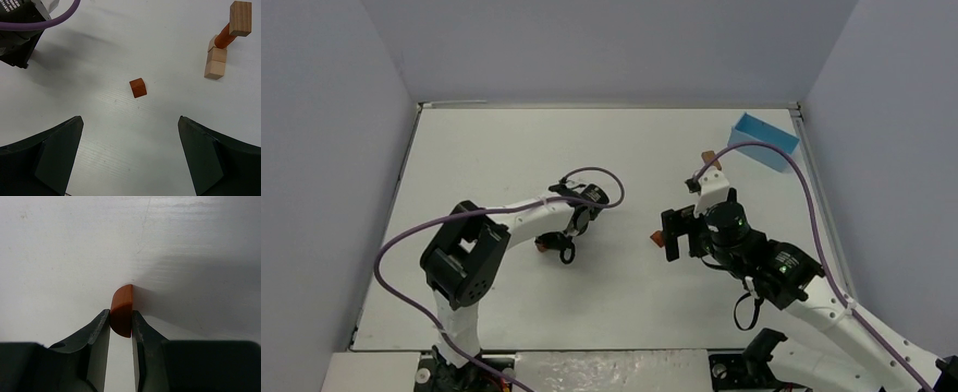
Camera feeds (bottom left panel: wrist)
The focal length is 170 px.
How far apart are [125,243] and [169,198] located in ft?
0.144

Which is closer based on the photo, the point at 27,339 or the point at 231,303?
the point at 231,303

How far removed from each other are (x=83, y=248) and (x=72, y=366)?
0.404ft

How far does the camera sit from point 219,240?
10.3 centimetres

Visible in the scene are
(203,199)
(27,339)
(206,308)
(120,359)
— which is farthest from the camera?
(27,339)

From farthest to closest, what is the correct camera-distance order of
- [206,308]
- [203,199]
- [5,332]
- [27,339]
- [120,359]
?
[5,332]
[27,339]
[120,359]
[206,308]
[203,199]

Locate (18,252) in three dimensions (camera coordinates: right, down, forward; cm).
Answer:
(-13.8, -5.1, 20.5)

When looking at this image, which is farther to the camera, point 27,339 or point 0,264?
point 27,339

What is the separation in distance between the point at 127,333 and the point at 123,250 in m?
0.069

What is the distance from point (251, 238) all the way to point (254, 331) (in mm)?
64

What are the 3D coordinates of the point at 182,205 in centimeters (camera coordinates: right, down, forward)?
(3.2, -5.5, 10.4)

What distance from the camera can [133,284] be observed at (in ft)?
0.481

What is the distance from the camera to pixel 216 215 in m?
0.098

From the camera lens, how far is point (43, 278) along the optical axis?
20.4 centimetres

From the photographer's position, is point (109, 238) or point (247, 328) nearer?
point (247, 328)

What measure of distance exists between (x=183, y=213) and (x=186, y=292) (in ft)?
0.180

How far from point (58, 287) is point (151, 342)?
0.157m

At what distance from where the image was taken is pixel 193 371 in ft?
0.107

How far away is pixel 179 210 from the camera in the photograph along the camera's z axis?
0.346ft

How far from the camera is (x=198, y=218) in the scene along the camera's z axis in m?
0.103

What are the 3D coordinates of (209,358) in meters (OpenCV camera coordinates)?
(0.015, 0.012, 0.032)

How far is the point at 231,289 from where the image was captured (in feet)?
0.366

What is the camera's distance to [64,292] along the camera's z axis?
0.196 meters
